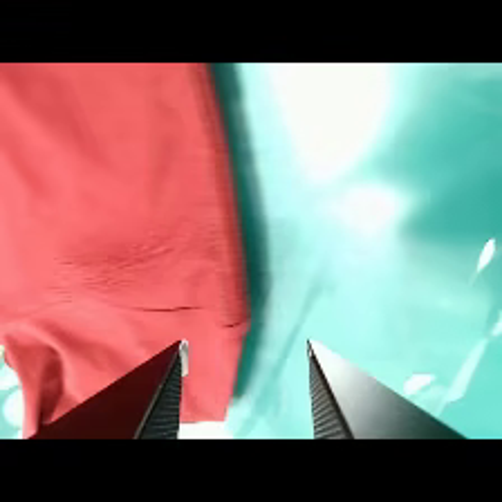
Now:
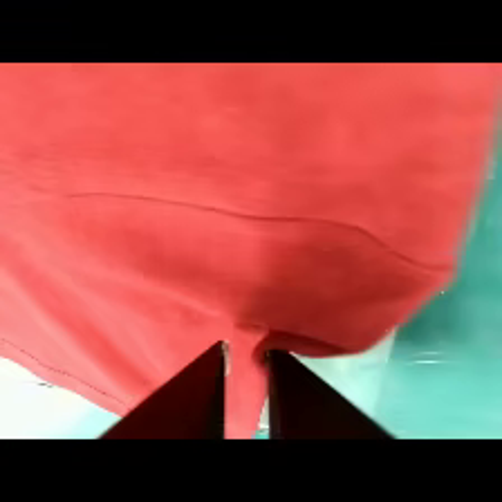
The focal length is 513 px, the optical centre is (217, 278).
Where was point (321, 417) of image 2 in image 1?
on the gripper
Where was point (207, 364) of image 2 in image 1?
on the gripper
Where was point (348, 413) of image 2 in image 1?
on the gripper
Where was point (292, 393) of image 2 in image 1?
on the gripper
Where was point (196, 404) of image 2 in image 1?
on the gripper
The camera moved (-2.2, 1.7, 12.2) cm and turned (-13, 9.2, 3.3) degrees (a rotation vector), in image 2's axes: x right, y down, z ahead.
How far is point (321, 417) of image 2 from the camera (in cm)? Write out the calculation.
In image 1: it moves with the camera, so can't triangulate
Depth by eye ≈ 11.4 cm
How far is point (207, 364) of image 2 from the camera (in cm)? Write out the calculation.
In image 1: it moves with the camera, so can't triangulate
Depth by eye ≈ 14.4 cm
